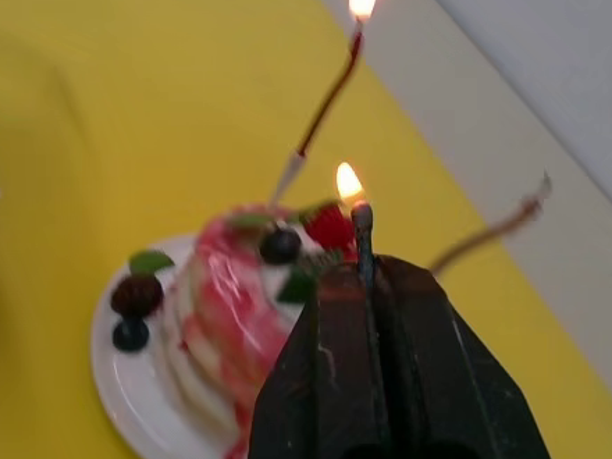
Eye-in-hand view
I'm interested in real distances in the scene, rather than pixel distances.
distance from point (562, 317) to point (142, 323)	342 mm
distance between point (404, 327) and point (469, 29)	850 mm
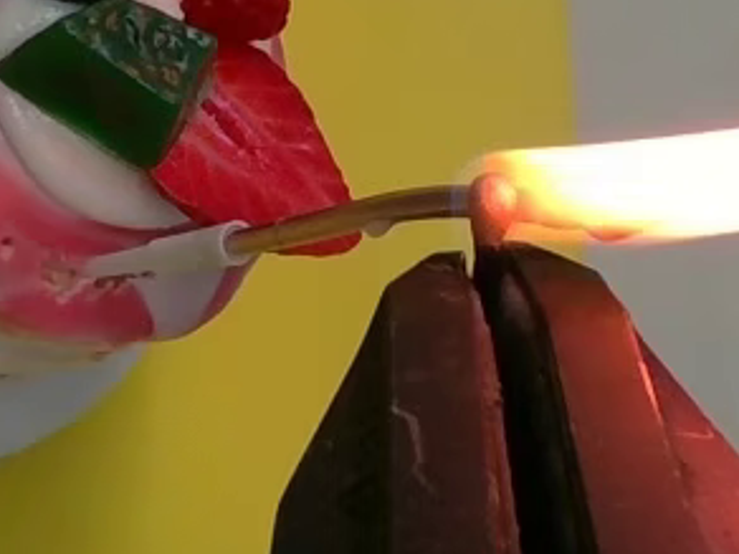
distance from point (307, 479) to point (565, 41)	361 mm
distance between point (517, 175) and point (641, 509)	36 mm
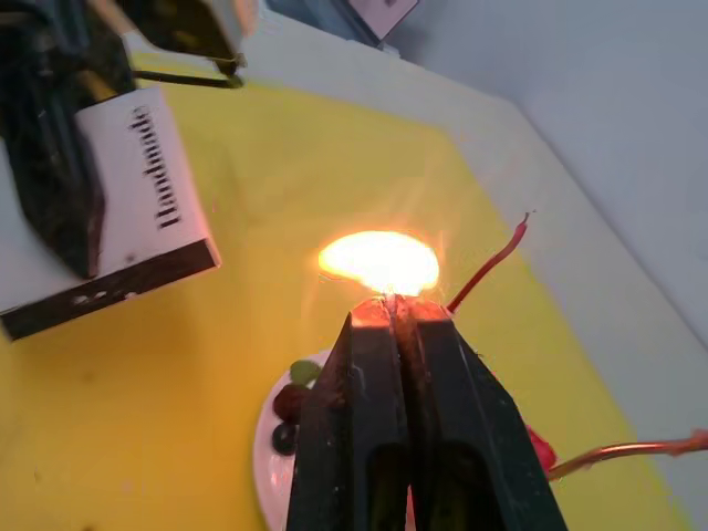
distance from point (139, 187) to point (277, 211)	149 mm
distance between point (404, 454) and point (121, 89)	198 mm
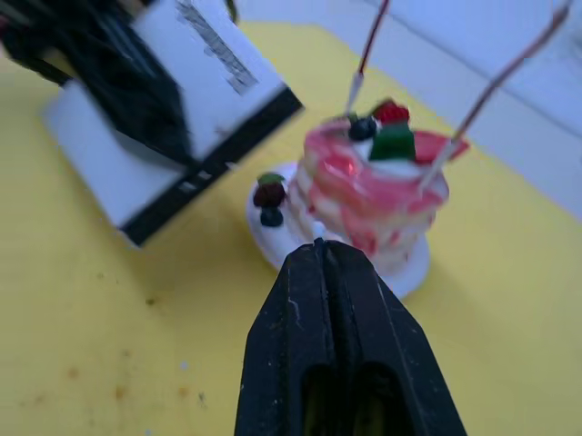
distance from point (106, 138) to point (309, 230)	110 mm
distance between point (72, 373) and point (159, 84)	123 mm
